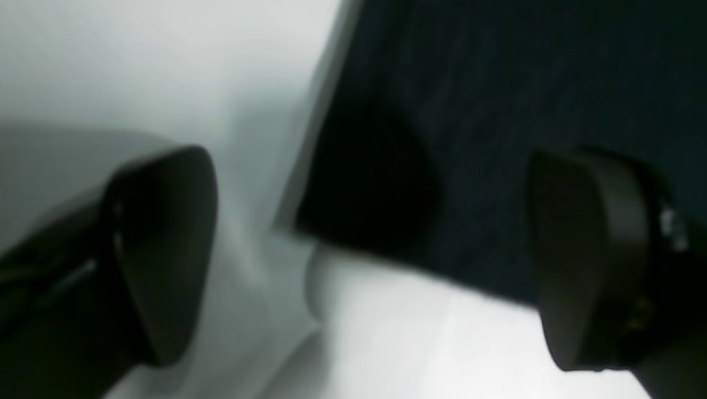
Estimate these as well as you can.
(1) Of the surface at (238, 276) and the surface at (608, 317), which has the smaller depth?
Solution: surface at (608, 317)
(2) What's the distance from my viewpoint to the surface at (288, 349) (cm)? Round it.
Solution: 14
(3) In terms of distance from the camera, does the surface at (696, 328) exceed the surface at (197, 345)?
Solution: no
(4) Using depth, how far is the surface at (608, 317) from the surface at (238, 276) (cm)? Round it.
Solution: 9
(5) How much distance separates the camera from the surface at (70, 87) (cm)? Round it.
Solution: 13
(6) Tell me the distance from the viewpoint to the surface at (137, 13). (Unit: cm) Round it.
Solution: 13
(7) dist the surface at (137, 13) to the surface at (696, 328) (cm)? Round it.
Solution: 14
(8) Distance between the surface at (288, 349) and the surface at (197, 345) please
(Unit: cm) Round it.
Solution: 2
